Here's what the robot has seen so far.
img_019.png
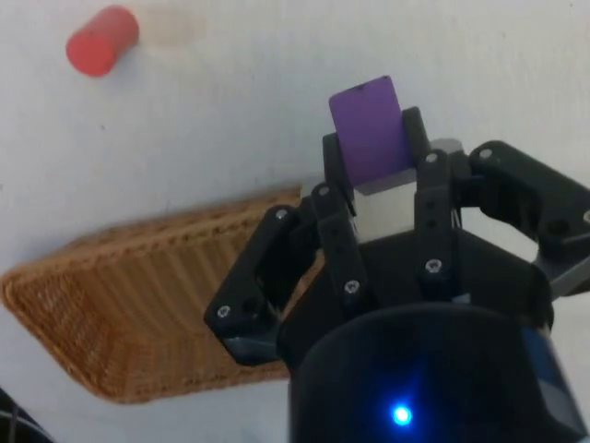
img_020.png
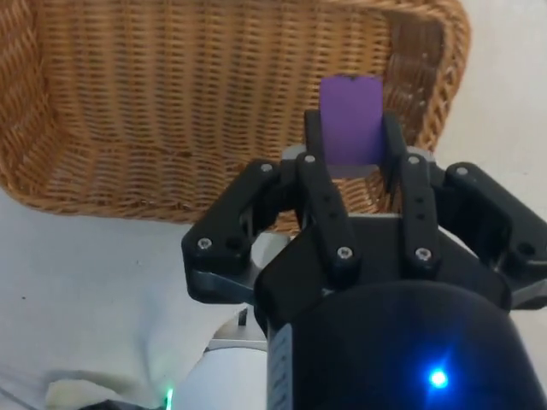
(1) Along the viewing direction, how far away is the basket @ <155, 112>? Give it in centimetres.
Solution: Approximately 37.8 centimetres.
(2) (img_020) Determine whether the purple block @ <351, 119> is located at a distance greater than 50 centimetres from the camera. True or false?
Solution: false
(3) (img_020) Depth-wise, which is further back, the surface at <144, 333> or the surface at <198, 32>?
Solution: The surface at <144, 333> sits farther back.
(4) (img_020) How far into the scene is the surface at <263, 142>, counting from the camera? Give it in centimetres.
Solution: The depth is 39.9 centimetres.
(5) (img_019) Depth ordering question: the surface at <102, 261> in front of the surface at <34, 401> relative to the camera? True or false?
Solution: true
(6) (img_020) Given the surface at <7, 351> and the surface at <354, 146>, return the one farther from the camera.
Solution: The surface at <7, 351> is farther.
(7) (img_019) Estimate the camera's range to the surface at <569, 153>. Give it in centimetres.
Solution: About 43.3 centimetres from the camera.
